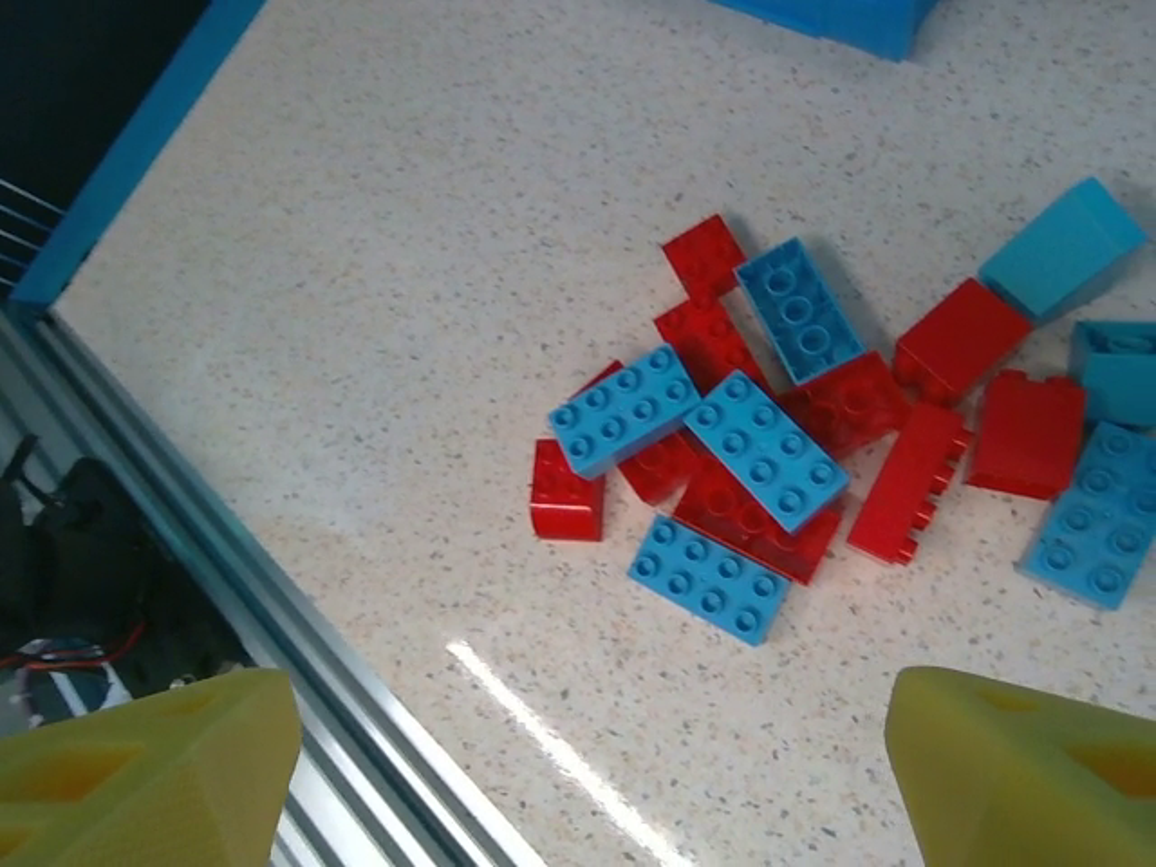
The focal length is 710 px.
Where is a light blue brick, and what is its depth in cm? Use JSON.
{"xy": [624, 414], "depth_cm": 30.7}
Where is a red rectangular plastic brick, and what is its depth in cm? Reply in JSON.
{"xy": [932, 441], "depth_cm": 27.2}
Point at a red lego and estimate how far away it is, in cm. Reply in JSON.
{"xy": [969, 333], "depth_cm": 27.5}
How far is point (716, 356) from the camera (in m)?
0.32
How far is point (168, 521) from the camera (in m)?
0.45
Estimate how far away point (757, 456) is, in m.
0.28
